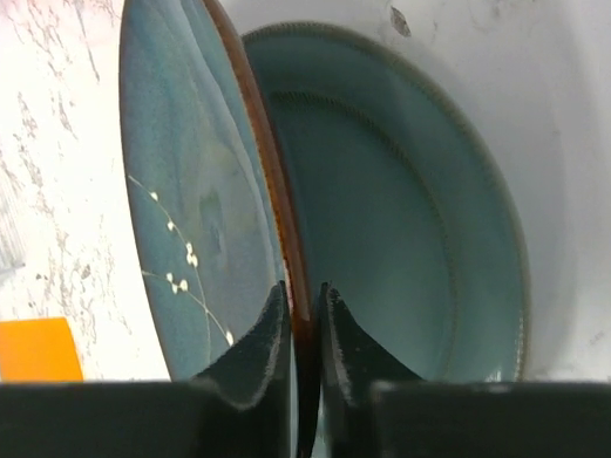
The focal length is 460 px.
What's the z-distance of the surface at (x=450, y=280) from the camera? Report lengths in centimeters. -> 17.1 centimeters
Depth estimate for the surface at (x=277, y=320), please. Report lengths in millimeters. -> 114 millimeters
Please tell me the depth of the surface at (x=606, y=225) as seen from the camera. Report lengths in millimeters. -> 143 millimeters
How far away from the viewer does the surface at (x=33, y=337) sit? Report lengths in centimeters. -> 55.0 centimeters
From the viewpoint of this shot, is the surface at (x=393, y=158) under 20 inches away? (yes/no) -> yes
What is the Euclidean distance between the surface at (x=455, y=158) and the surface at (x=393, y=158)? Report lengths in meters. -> 0.024 meters
